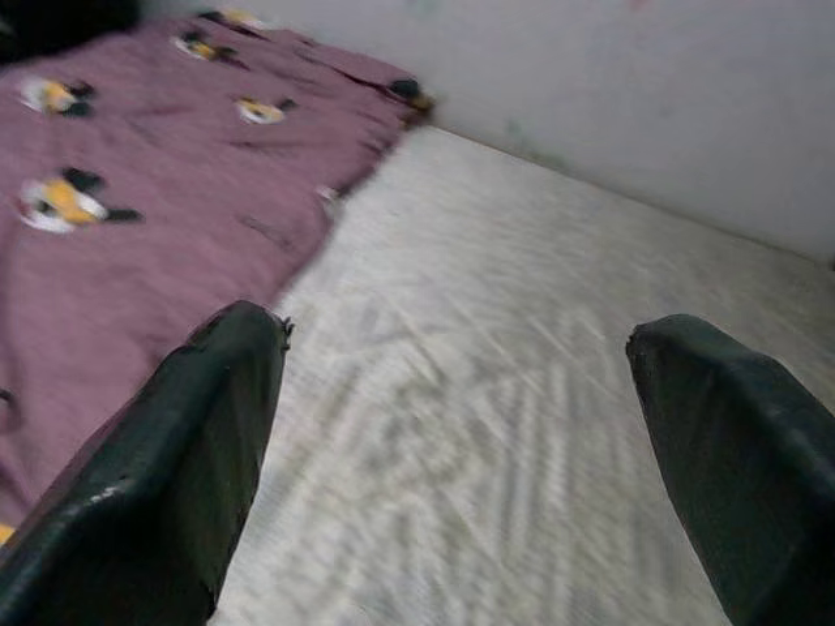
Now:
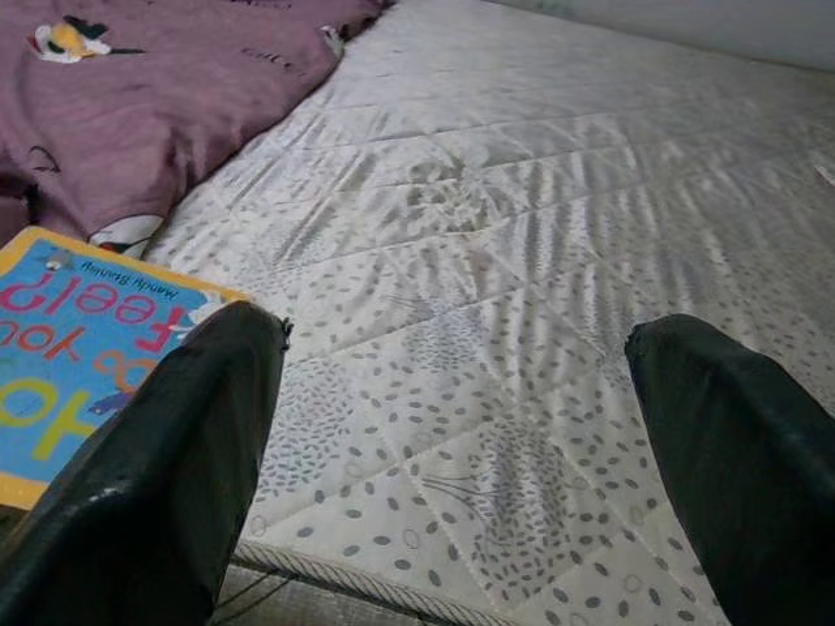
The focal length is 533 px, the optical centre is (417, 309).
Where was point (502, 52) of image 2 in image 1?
[496, 217]
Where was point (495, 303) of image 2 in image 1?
[467, 600]
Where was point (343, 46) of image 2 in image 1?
[341, 204]
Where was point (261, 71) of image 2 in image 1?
[255, 250]
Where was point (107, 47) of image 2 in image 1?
[102, 210]
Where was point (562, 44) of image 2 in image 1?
[554, 207]
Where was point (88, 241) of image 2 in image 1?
hidden
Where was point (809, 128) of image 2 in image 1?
[777, 330]
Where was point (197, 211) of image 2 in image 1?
hidden
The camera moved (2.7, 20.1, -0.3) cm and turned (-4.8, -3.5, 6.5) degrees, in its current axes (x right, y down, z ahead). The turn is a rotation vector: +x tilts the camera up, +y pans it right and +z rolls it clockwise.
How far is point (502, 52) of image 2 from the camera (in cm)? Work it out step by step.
Same point in image 1: (496, 217)
Lens distortion: small
With the camera's turn undone = (496, 217) rotated by (4.8, 3.5, -6.5) degrees = (518, 159)
Shift in y = 159 - 52 = 107 px
Pixels from centre = 159 - 309 = -150 px
Depth = (focal length × move down - pixels from centre × move ahead) / shift = (533 × 20.1 - (-150) × (-0.3)) / 107 = (10713.3 - 45) / 107 = 10668.3 / 107 = 99.7 cm
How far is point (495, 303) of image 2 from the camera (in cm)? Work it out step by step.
Same point in image 1: (467, 600)
Lens distortion: small
With the camera's turn undone = (467, 600) rotated by (4.8, 3.5, -6.5) degrees = (527, 538)
Shift in y = 538 - 303 = 235 px
Pixels from centre = 538 - 309 = 229 px
Depth = (focal length × move down - pixels from centre × move ahead) / shift = (533 × 20.1 - 229 × (-0.3)) / 235 = (10713.3 - (-68.7)) / 235 = 10782 / 235 = 45.9 cm
